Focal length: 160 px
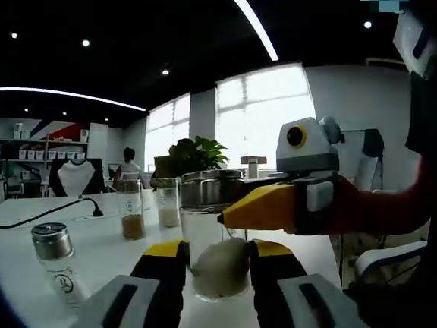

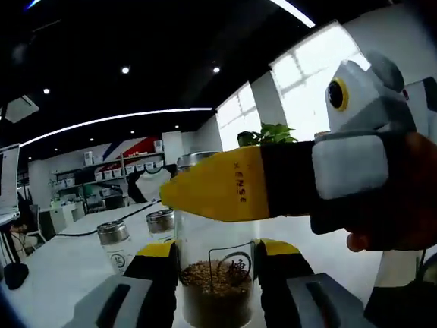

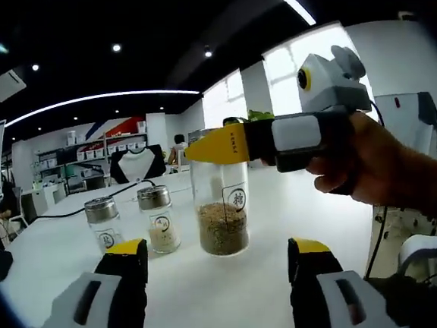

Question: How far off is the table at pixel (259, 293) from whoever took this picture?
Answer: 0.3 feet

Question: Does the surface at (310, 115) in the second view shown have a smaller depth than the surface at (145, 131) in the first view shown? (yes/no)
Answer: yes

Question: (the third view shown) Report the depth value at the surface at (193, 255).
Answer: 0.6 feet

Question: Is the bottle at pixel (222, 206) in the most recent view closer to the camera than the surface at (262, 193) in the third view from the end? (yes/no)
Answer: no

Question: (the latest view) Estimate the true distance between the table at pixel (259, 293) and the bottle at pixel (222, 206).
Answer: 0.3 feet

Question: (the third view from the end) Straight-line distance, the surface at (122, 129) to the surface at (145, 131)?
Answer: 4.8 feet

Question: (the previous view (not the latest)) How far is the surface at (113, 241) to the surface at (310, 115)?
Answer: 8.9 feet

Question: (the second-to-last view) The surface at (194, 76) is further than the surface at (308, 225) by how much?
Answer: 9.0 feet

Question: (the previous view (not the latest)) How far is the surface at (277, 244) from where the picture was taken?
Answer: 0.3 feet

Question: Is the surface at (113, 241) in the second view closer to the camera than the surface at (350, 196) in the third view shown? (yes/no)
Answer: yes

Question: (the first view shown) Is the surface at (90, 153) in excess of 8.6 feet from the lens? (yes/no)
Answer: yes

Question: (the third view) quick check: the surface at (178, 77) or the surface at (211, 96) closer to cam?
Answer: the surface at (178, 77)

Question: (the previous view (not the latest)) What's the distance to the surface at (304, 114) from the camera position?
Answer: 7.4 feet

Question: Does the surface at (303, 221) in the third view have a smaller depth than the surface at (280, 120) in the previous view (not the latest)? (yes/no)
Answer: yes

